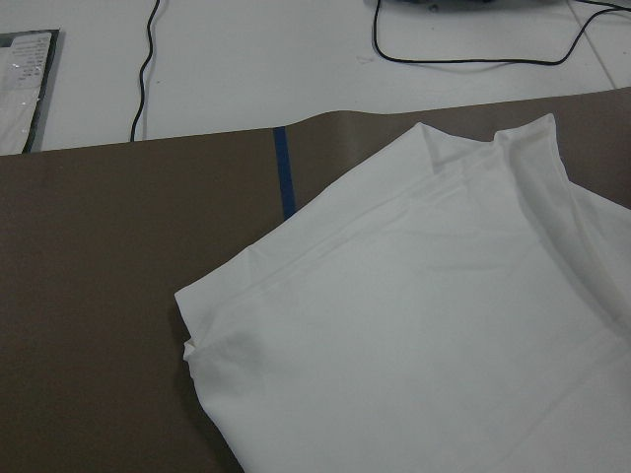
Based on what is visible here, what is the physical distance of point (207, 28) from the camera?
0.586 metres

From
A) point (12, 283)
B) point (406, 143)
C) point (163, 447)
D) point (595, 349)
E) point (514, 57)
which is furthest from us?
point (514, 57)

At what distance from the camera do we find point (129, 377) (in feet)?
0.987

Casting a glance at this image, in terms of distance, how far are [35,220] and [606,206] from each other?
0.442 meters

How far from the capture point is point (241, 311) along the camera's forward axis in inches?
12.57

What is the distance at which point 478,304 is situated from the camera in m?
0.322

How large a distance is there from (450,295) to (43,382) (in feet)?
0.917

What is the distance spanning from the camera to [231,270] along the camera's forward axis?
1.091 ft

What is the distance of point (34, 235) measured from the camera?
34.6 cm

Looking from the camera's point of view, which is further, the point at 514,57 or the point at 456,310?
the point at 514,57

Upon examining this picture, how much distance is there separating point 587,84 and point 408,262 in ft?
1.298

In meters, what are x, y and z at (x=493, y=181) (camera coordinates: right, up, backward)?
(0.141, 0.046, -0.366)

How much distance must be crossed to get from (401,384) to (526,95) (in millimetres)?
413

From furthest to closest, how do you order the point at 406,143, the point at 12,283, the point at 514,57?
the point at 514,57 > the point at 406,143 > the point at 12,283

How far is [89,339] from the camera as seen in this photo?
0.312m

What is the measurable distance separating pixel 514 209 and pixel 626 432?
0.165 m

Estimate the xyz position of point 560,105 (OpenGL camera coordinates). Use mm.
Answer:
(214, 117, -400)

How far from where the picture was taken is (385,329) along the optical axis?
0.314m

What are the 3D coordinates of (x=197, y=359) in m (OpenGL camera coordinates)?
(-0.079, -0.080, -0.305)

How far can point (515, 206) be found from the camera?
1.168 ft

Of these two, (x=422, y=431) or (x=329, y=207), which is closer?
(x=422, y=431)

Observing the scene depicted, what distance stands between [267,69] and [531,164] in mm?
333

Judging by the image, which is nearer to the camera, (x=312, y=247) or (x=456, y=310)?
(x=456, y=310)
